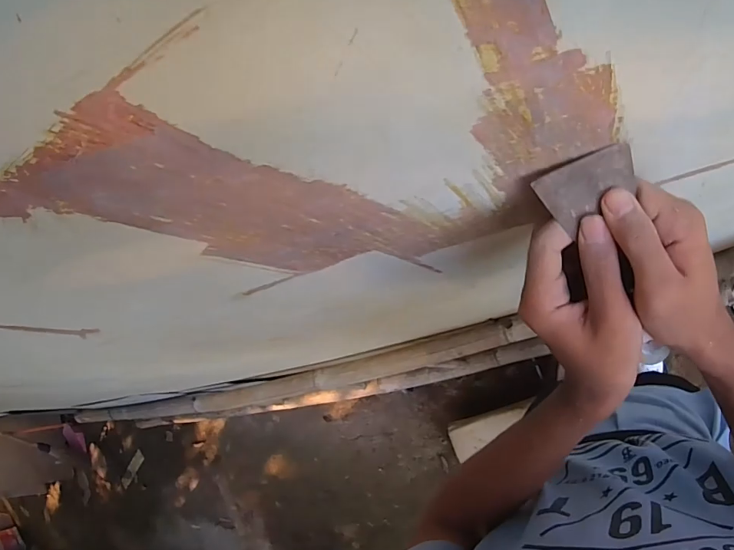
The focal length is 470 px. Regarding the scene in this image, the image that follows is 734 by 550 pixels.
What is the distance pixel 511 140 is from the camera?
0.20m

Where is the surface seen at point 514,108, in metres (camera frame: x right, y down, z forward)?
(0.056, -0.066, 0.170)

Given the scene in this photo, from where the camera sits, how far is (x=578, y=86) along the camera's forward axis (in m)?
0.16

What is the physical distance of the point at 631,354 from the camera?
251 mm

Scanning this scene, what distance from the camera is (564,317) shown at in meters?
0.26

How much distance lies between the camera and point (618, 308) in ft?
0.78

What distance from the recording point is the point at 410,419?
5.912 feet

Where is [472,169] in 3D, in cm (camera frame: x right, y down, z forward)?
(5.1, -5.3, 22.7)

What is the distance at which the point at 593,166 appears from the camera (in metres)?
0.23

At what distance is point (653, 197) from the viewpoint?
0.22m

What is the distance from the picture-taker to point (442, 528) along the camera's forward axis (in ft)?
1.32

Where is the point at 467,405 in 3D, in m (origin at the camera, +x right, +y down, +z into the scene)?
(0.367, 0.502, 1.737)
